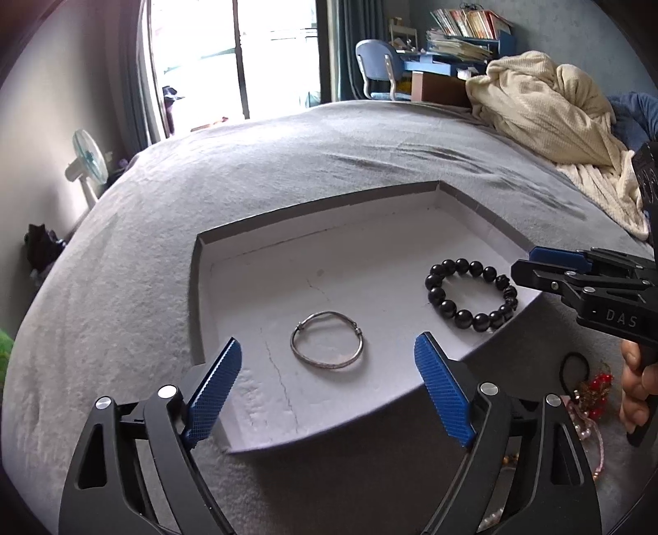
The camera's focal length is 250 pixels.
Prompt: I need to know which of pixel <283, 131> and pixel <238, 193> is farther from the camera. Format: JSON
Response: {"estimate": "pixel <283, 131>"}

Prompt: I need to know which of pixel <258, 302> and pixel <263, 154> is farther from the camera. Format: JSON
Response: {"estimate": "pixel <263, 154>"}

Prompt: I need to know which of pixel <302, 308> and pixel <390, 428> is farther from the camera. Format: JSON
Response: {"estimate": "pixel <302, 308>"}

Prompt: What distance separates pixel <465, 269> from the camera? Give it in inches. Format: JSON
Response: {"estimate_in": 8.2}

